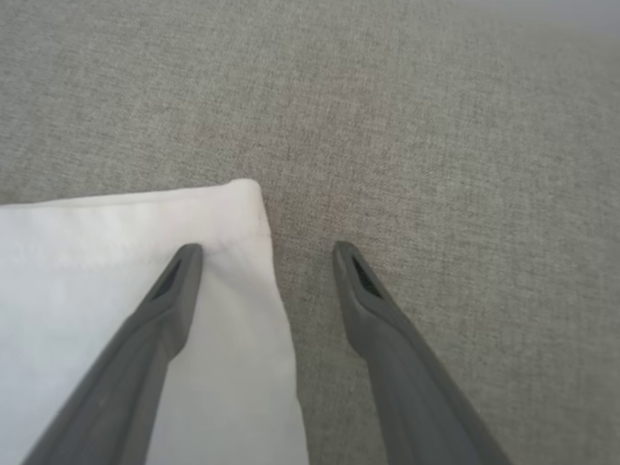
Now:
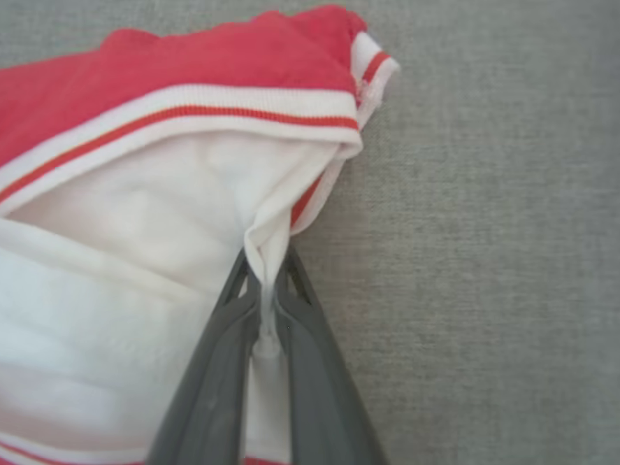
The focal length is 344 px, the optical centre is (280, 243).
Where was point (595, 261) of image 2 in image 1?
out of view
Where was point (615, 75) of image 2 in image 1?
out of view
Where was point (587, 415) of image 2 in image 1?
out of view
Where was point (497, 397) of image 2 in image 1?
out of view
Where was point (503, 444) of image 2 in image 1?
out of view
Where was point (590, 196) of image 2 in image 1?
out of view
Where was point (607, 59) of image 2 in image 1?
out of view
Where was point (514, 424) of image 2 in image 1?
out of view
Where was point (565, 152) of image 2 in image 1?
out of view
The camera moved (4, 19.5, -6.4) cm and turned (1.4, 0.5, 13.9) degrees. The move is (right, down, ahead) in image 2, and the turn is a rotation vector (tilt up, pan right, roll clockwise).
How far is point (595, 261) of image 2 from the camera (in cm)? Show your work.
In image 1: out of view, so can't triangulate
Estimated depth ≈ 10.7 cm
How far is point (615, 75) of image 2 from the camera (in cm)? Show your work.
In image 1: out of view, so can't triangulate
Estimated depth ≈ 11.9 cm
